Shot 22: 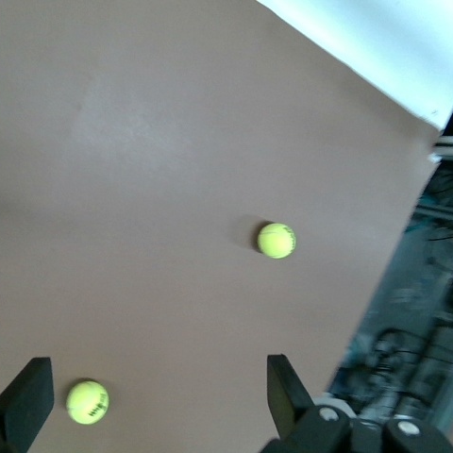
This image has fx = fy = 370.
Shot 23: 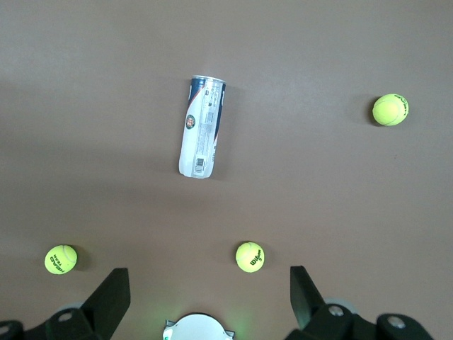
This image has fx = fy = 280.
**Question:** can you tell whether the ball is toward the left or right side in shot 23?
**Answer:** right

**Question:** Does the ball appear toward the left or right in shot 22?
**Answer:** left

